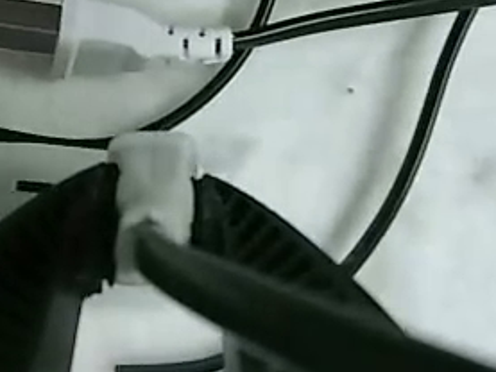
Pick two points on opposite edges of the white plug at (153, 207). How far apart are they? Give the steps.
Real span: about 1.2 cm
Endpoints: (118, 209), (193, 205)
Span in pixels = sqrt((193 - 118)^2 + (209 - 205)^2) = 75 px
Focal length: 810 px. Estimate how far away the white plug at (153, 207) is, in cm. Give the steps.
Distance = focal length * real span / span in pixels = 810 * 1.2 / 75 = 13.0 cm
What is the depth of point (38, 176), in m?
0.17
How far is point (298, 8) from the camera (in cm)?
19.3
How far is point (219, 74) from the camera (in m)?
0.18
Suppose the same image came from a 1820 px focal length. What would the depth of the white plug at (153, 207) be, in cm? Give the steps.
Distance = focal length * real span / span in pixels = 1820 * 1.2 / 75 = 29.1 cm
